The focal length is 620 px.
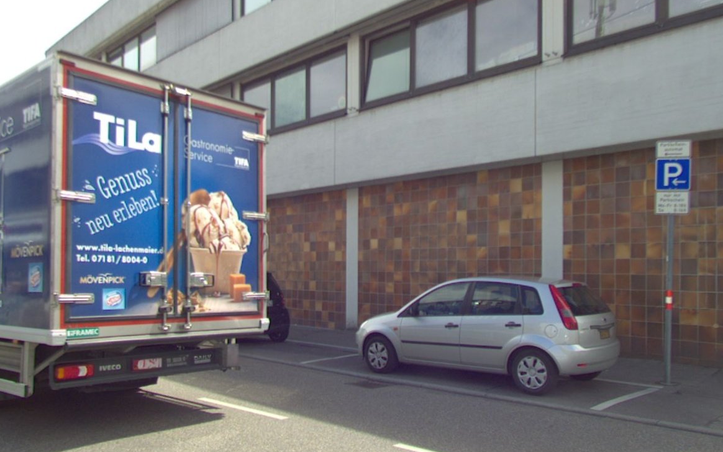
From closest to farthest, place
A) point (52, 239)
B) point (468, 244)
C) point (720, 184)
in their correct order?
point (52, 239)
point (720, 184)
point (468, 244)

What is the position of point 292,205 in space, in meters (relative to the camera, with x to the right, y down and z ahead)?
(-0.66, -0.19, 5.83)

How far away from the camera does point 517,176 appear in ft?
39.5

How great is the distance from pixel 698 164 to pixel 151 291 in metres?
7.36

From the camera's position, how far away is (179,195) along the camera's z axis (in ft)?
15.9

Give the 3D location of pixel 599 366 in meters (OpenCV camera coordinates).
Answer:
(2.87, 1.66, 7.64)

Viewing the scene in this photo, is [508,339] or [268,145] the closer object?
[268,145]

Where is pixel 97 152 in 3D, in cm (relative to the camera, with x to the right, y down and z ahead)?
(-192, -52, 441)

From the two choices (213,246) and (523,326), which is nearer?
(213,246)

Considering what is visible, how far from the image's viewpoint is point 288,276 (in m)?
5.75

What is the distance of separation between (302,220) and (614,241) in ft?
22.1

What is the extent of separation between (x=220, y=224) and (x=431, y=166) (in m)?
8.12

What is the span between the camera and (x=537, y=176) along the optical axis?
38.4ft

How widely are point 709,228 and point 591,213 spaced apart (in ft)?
6.09

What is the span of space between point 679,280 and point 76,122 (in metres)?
8.96

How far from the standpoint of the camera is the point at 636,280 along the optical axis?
10339 millimetres

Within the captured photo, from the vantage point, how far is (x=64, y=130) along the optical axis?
4776mm

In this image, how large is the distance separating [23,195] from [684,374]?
8.76 m

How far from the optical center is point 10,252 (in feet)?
17.4

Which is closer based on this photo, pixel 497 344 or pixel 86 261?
pixel 86 261

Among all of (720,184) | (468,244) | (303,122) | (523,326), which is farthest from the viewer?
(468,244)

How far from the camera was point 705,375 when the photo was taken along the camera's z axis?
8.92 metres

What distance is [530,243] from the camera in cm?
1177
